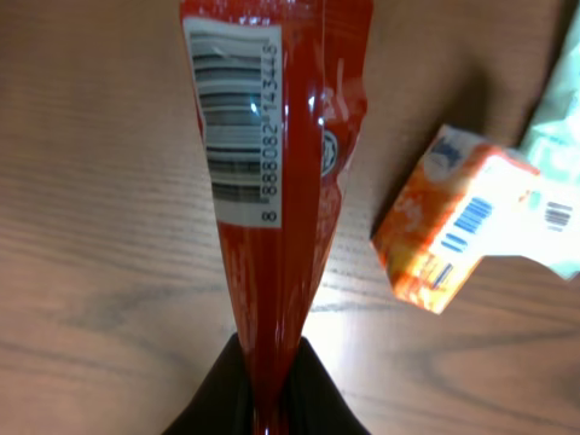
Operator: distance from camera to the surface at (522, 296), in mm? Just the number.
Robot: 232
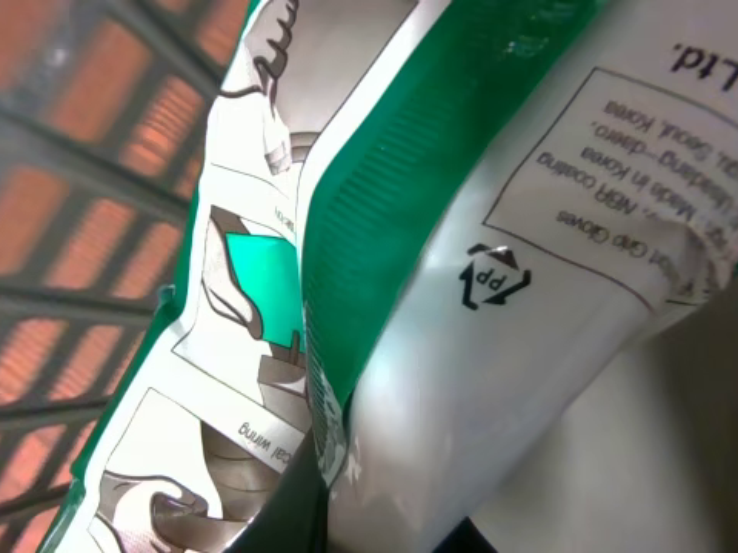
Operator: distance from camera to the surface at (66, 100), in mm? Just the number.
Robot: 103
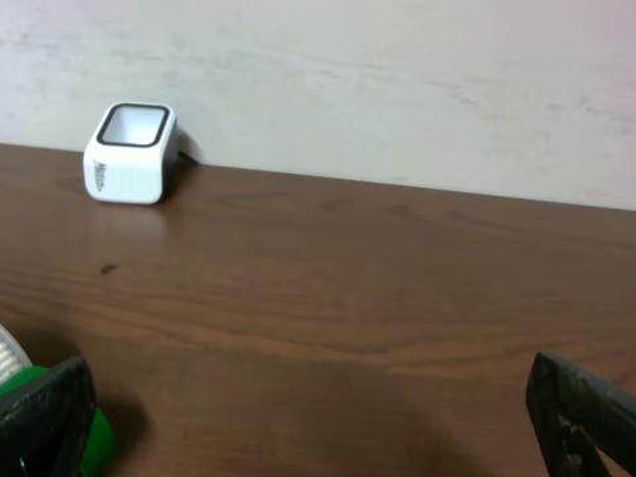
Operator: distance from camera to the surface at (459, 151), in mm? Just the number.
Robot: 591
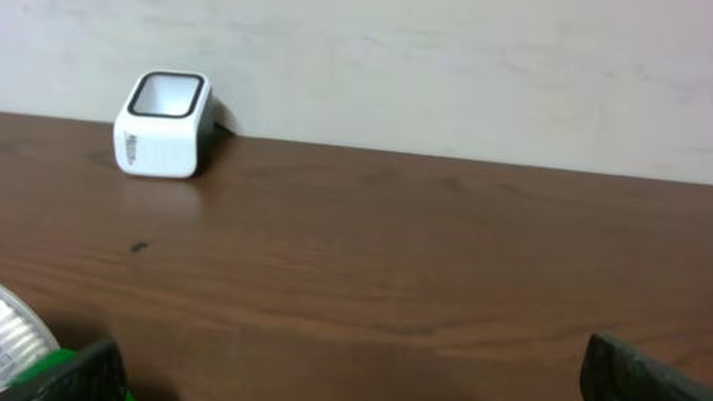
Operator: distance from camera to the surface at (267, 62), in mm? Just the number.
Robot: 573
